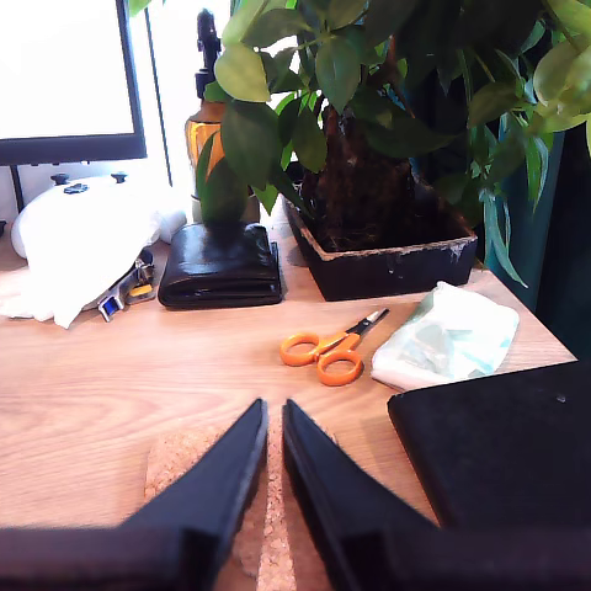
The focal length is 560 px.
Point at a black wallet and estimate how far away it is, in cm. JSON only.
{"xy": [221, 265], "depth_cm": 43.9}
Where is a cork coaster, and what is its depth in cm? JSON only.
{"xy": [275, 557], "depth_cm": 24.3}
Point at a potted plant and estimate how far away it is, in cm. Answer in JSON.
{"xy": [365, 67], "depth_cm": 35.9}
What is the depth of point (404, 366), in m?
0.330
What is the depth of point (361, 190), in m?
0.464
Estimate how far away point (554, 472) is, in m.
0.247
